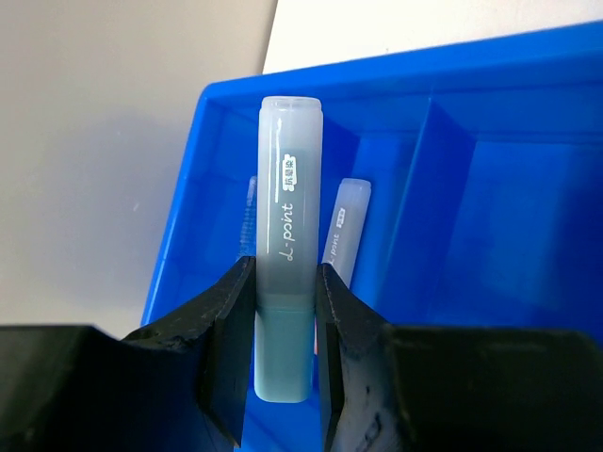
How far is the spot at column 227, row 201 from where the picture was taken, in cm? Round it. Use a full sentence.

The distance from the camera to the spot at column 227, row 201 is 29 centimetres.

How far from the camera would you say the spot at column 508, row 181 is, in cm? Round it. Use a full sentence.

Seen from the camera, the spot at column 508, row 181 lies at a depth of 19 centimetres.

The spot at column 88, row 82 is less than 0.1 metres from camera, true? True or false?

false

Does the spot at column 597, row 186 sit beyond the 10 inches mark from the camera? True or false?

false

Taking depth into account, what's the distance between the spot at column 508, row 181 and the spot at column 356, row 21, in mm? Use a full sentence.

distance from the spot at column 508, row 181 to the spot at column 356, row 21 is roughly 184 millimetres

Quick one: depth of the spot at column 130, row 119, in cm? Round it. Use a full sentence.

The spot at column 130, row 119 sits 28 centimetres from the camera.

